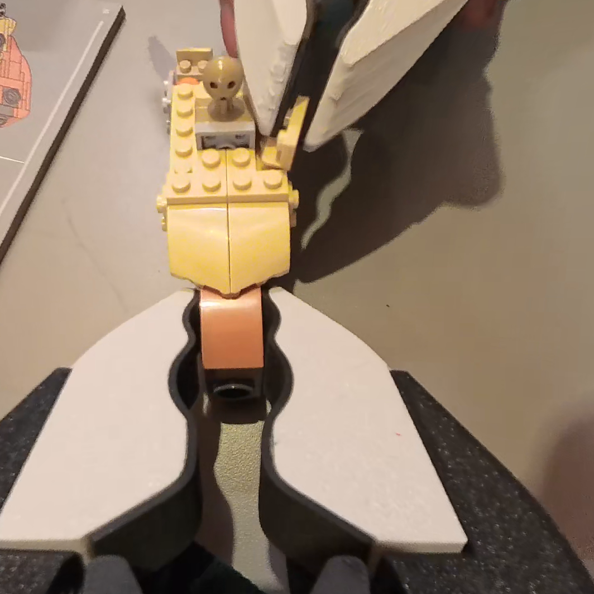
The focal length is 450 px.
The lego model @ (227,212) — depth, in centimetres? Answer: 11.8 cm
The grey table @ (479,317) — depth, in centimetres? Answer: 17.3 cm
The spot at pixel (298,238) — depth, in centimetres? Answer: 17.7 cm
